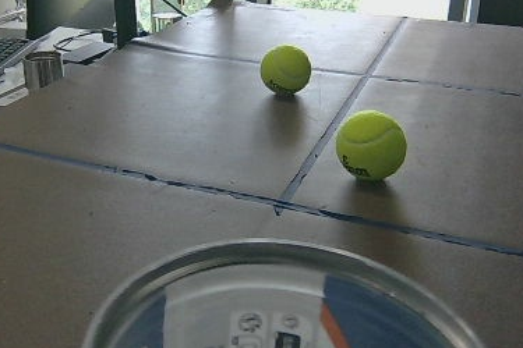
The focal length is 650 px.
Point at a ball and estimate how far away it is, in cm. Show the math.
Pixel: (370, 144)
Edges: (340, 160), (402, 129)
Size in pixels = sqrt((402 - 340)^2 + (160 - 129)^2) = 69 px
Actual size: about 6.6 cm
Distance from the camera = focal length * actual size / size in pixels = 650 * 6.6 / 69 = 62.2 cm
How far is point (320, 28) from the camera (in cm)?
120.9
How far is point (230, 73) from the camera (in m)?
0.957
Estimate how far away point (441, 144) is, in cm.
72.1
